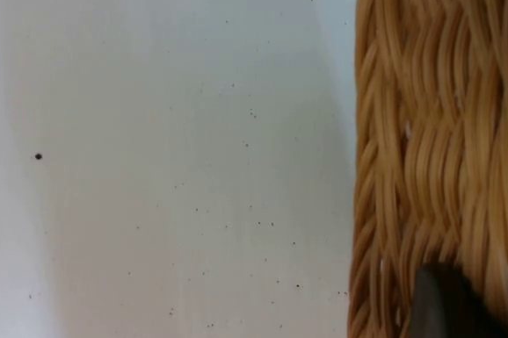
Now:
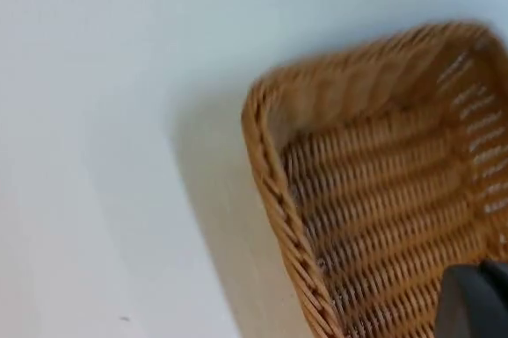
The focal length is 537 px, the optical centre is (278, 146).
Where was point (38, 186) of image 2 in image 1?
out of view
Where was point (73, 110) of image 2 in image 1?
out of view
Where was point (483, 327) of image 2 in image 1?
on the gripper
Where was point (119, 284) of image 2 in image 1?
[36, 112]
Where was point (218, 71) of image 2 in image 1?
out of view
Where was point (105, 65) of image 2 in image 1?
out of view
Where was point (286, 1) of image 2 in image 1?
out of view
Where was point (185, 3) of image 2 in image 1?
out of view
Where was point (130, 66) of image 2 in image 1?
out of view
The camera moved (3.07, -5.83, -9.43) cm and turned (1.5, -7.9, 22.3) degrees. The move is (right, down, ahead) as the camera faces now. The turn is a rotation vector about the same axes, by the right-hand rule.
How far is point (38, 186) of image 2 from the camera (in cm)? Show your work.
Same point in image 1: out of view, so can't triangulate
Depth by eye ≈ 32.2 cm
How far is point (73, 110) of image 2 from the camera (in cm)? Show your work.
Same point in image 1: out of view, so can't triangulate
Depth by eye ≈ 33.6 cm
